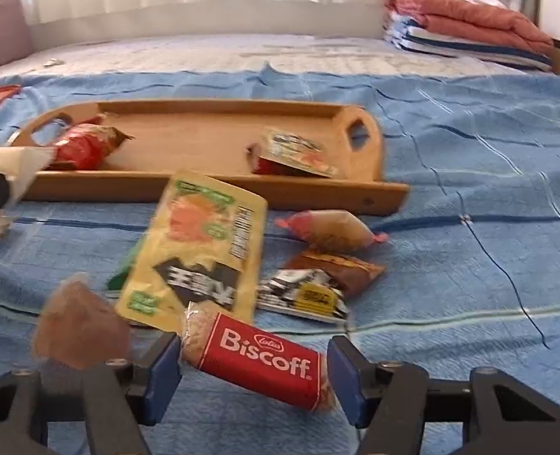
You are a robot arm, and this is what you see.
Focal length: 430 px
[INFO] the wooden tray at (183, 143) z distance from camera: 42.9 centimetres.
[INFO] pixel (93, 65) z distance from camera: 103.9 centimetres.
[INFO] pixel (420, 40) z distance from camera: 124.1 centimetres.
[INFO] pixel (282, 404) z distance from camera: 16.6 centimetres.
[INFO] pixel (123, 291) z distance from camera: 19.6 centimetres.
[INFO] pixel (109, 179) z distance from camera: 31.4 centimetres.
